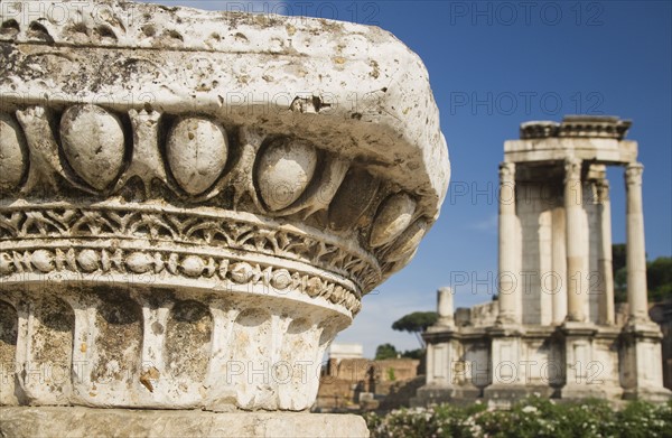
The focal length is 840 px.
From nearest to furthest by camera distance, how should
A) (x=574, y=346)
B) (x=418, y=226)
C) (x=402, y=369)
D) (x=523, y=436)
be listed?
(x=418, y=226) → (x=523, y=436) → (x=574, y=346) → (x=402, y=369)

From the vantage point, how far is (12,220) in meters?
1.65

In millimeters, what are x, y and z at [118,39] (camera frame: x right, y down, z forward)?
(-411, -338, 1584)

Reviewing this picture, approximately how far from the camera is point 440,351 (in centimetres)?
2262

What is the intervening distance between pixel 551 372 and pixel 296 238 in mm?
21053

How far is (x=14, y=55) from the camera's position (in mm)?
1570

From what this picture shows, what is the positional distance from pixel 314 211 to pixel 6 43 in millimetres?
676

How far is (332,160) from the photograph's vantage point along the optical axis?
1.71m

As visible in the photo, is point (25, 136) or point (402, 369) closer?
point (25, 136)

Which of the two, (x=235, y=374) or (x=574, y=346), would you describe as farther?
(x=574, y=346)

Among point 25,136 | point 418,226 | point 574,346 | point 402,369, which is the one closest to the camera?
point 25,136

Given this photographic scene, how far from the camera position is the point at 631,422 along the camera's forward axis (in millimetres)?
13781

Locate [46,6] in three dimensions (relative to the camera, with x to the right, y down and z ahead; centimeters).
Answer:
(-55, -40, 159)

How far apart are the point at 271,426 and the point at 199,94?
66 cm

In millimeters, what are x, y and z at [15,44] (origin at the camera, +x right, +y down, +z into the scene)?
(-605, -329, 1584)

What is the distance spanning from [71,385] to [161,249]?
34 centimetres

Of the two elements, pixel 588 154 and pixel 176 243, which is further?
pixel 588 154

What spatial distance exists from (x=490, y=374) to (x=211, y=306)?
68.6 ft

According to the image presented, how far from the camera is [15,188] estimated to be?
1.64 meters

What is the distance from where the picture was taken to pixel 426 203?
1948 mm

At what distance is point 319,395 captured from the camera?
3612 cm

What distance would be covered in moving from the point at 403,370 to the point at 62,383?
4054 centimetres

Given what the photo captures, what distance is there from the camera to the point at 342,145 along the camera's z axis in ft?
5.50
